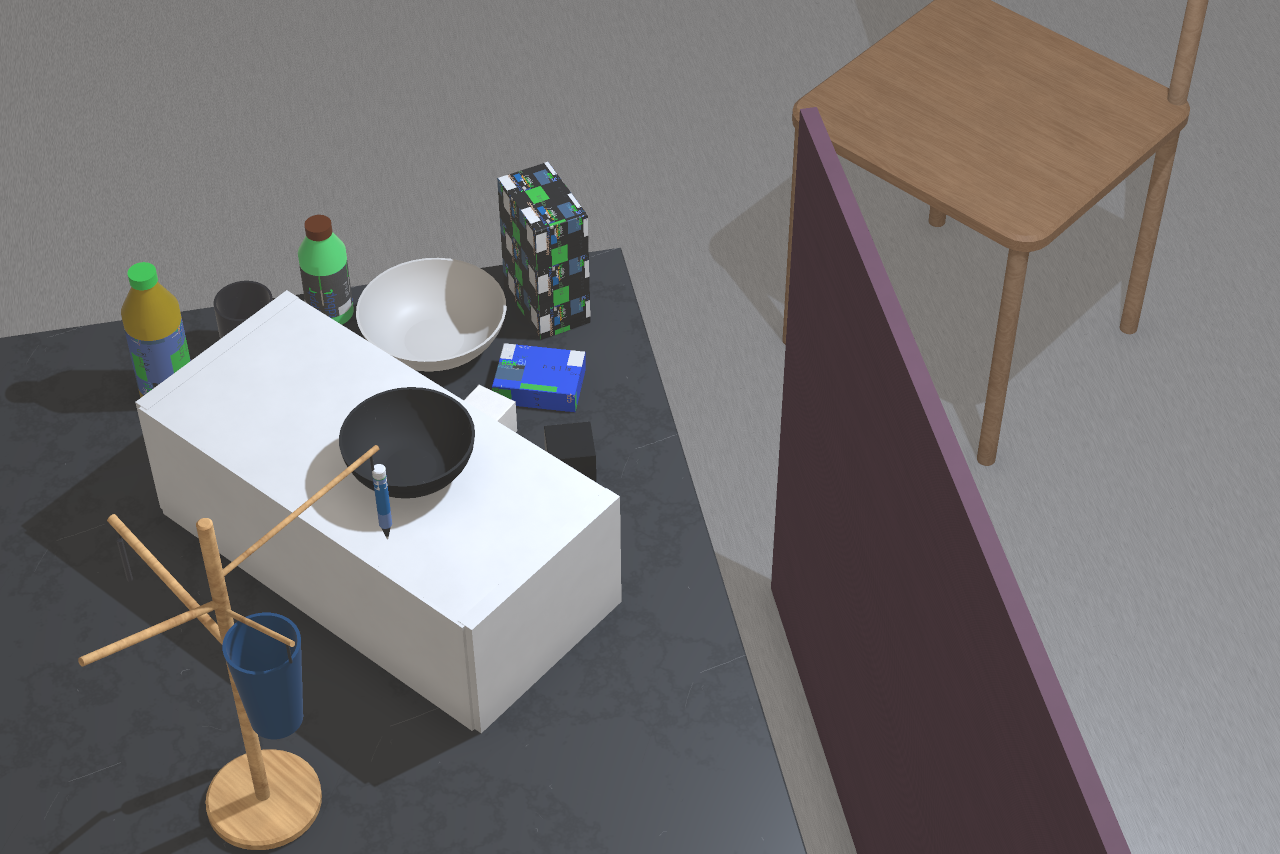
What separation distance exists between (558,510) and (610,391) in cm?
36.0

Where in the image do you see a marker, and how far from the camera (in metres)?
(382,498), 2.039 metres

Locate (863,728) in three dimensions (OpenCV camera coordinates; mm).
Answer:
(275, 371, 2806)

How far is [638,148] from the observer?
3935 mm

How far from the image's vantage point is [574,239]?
8.263 feet

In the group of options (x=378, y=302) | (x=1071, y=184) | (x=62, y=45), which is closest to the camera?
(x=378, y=302)

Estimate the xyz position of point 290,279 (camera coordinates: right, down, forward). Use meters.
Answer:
(-0.568, -0.240, 3.711)

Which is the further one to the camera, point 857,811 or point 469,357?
point 857,811

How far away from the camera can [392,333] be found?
102.41 inches

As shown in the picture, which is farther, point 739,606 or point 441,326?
point 739,606

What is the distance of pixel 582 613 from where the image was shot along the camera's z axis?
2.281 metres

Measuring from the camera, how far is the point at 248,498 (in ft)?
7.410

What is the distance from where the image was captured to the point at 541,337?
2.600 metres

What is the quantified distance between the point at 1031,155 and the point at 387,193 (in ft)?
3.847

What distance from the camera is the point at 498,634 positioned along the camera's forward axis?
7.077ft

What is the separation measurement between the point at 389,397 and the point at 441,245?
1535mm

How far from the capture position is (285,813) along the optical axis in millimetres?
2149

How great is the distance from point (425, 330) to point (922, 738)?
2.376 ft
